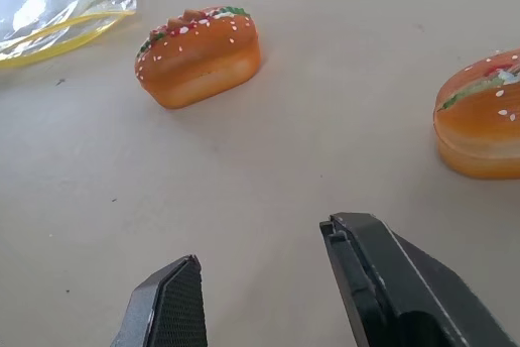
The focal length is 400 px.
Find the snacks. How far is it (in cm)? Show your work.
Position in the image: (199, 58)
Edge pixels: (137, 78), (256, 30)
Size in the image = √((256 − 137)² + (78 − 30)²) = 128 px
True size ≈ 7.3 cm
Depth = focal length × true size / size in the image = 400 × 7.3 / 128 = 22.8 cm
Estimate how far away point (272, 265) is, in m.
0.16
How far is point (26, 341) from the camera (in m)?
0.18
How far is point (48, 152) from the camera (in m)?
0.25
